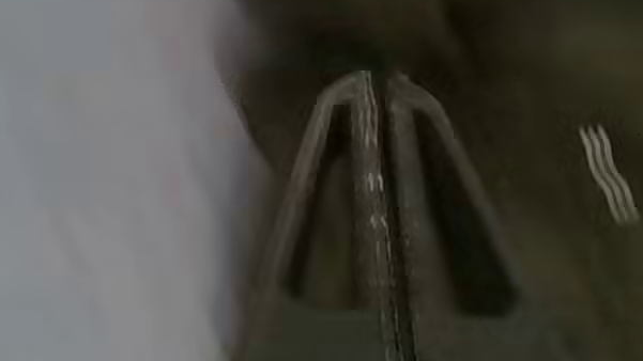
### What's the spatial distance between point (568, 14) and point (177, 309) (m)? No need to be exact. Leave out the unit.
0.16

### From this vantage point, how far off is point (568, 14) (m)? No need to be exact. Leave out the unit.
0.23

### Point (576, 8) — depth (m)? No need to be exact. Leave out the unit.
0.23

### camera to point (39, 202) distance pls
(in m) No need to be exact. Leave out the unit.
0.22

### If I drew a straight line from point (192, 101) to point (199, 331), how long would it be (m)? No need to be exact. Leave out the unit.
0.07

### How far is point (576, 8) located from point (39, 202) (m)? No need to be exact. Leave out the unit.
0.18

